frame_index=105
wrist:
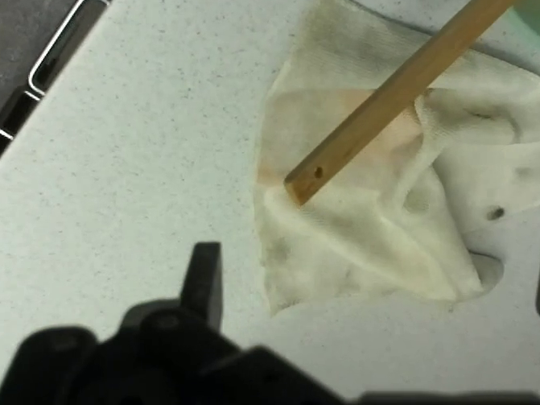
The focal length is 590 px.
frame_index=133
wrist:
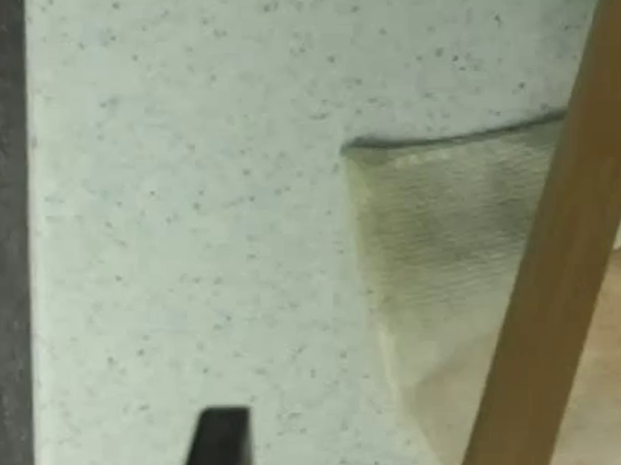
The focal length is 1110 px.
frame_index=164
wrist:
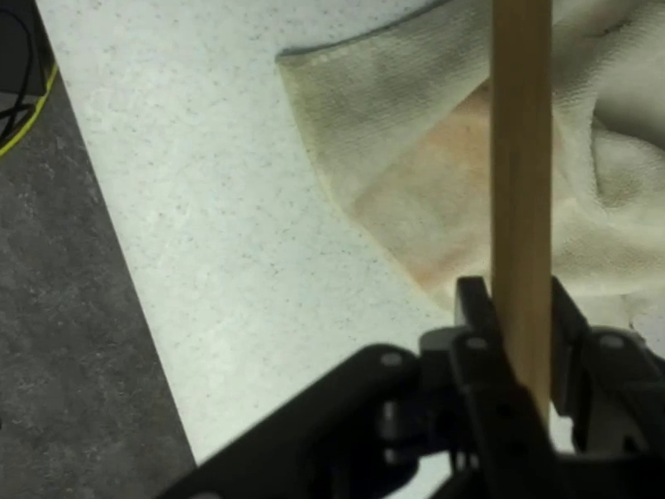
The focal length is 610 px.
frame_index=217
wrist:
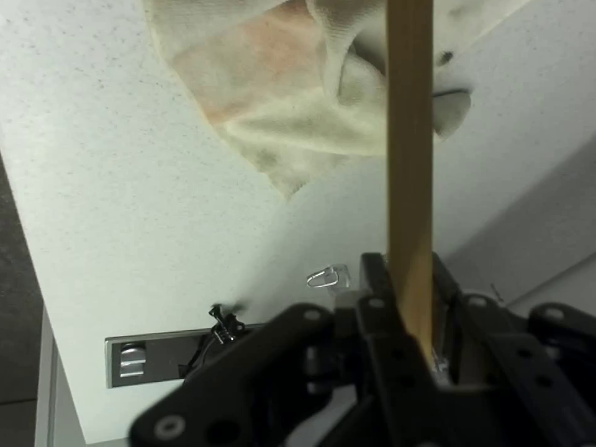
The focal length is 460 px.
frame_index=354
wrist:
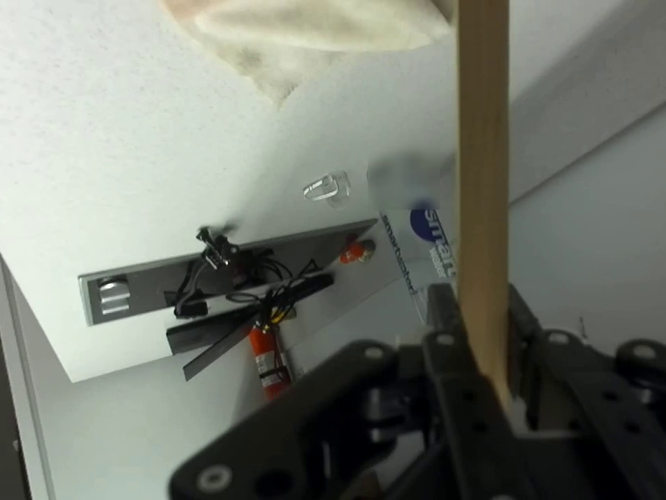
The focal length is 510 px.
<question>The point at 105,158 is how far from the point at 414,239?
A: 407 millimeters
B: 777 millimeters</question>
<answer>A</answer>
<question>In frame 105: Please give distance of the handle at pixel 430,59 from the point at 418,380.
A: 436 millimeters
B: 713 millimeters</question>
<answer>A</answer>
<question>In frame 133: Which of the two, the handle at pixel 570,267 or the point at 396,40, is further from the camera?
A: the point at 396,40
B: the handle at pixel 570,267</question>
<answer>A</answer>
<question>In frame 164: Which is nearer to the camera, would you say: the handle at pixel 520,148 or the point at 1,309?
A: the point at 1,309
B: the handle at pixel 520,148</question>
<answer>B</answer>
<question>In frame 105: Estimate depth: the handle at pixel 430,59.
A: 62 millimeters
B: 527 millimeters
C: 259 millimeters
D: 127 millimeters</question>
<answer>C</answer>
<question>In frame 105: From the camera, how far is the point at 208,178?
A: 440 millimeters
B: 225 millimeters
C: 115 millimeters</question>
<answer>A</answer>
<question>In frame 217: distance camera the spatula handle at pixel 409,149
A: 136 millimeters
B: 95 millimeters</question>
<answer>A</answer>
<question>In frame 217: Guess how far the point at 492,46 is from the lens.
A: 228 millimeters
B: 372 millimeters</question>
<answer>B</answer>
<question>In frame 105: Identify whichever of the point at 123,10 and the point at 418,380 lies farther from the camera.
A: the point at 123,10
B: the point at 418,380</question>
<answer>B</answer>
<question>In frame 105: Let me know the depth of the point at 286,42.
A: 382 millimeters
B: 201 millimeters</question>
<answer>A</answer>
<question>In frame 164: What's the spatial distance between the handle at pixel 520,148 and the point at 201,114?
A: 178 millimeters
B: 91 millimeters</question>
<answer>A</answer>
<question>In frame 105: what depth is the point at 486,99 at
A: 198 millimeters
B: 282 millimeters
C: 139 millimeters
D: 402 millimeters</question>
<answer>D</answer>
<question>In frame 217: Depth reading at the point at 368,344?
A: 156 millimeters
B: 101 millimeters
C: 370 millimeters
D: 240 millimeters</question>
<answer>B</answer>
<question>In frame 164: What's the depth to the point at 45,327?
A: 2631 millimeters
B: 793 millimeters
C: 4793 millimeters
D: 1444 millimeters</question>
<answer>D</answer>
